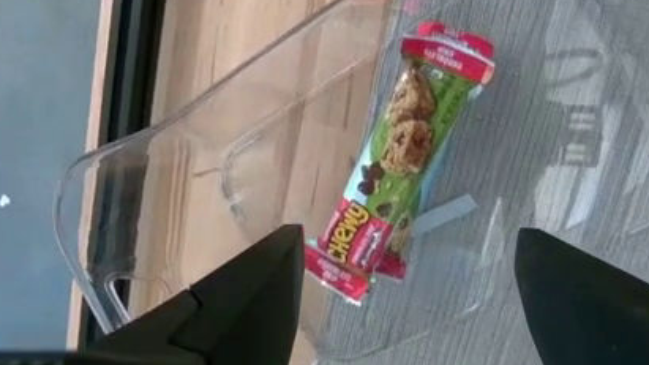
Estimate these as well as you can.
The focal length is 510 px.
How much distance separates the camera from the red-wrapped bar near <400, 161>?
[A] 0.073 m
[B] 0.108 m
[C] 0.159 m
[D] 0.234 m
[D]
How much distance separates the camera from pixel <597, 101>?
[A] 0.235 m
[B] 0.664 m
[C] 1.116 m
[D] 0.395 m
[A]
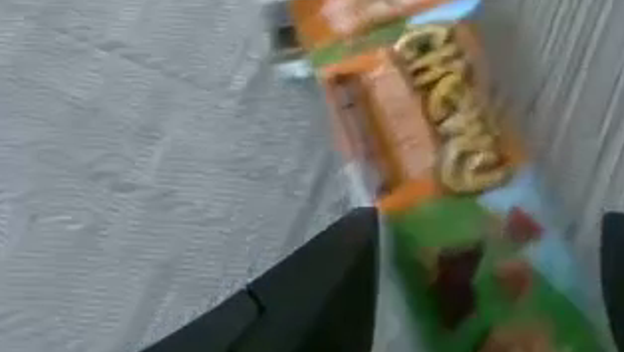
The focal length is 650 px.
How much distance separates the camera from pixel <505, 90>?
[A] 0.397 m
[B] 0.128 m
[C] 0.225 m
[B]
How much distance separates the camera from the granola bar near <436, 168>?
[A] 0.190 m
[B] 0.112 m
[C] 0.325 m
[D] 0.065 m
[B]
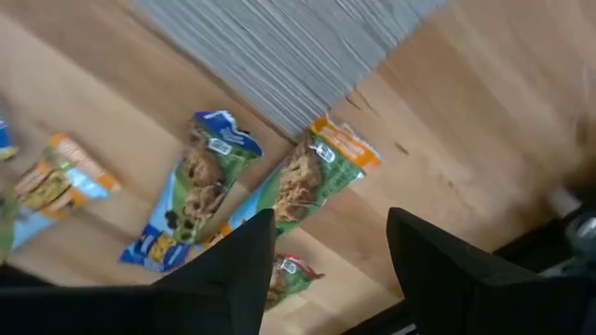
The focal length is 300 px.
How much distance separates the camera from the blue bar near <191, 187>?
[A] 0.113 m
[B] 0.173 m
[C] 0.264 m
[B]
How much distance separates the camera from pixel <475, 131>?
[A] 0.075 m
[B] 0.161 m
[B]
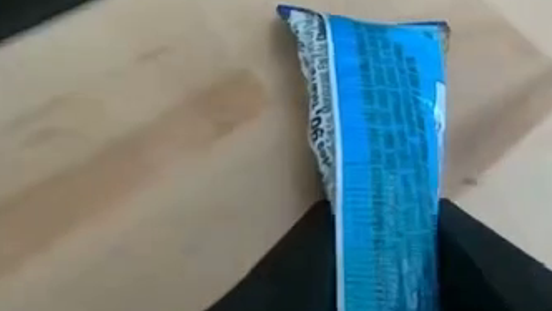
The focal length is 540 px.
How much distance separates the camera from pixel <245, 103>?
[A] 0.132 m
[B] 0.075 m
[A]
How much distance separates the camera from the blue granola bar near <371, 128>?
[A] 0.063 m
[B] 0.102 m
[B]
